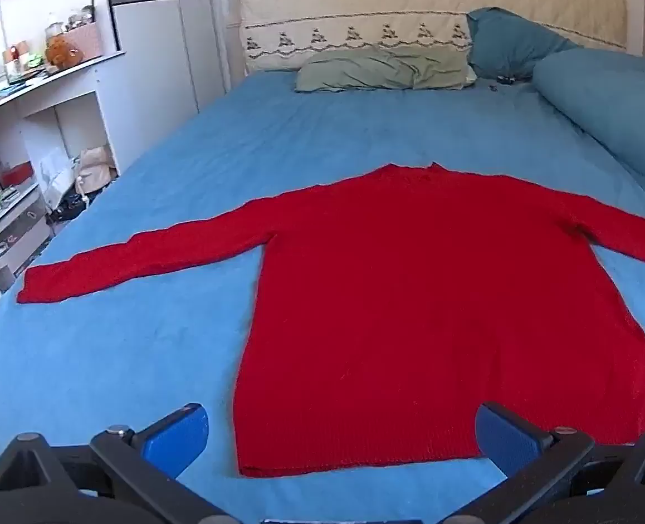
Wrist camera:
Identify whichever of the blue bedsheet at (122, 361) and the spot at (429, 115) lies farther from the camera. The spot at (429, 115), it's more distant.
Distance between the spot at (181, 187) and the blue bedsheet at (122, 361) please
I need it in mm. About 445 mm, straight-line.
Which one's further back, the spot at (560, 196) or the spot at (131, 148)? It's the spot at (131, 148).
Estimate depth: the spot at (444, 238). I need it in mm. About 544 mm from the camera.
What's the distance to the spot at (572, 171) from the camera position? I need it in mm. I'd say 730 mm.
